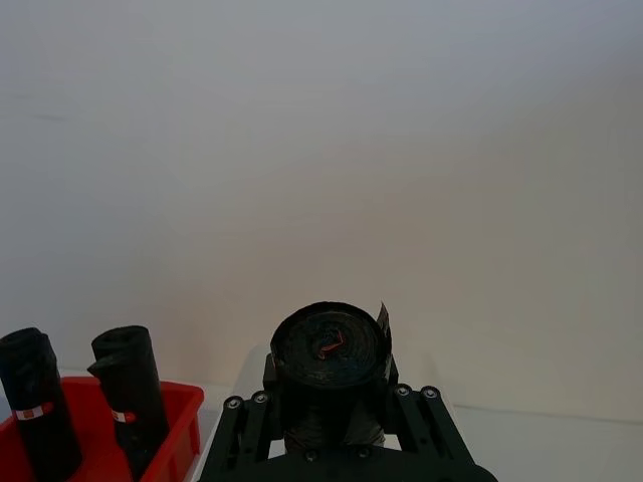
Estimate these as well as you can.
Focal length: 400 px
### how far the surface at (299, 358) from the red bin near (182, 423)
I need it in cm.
31.1

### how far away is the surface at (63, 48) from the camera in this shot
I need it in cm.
43.6

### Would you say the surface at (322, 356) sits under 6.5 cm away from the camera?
No.

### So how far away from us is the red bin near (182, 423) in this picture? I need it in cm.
38.0

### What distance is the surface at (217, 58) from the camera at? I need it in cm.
41.5

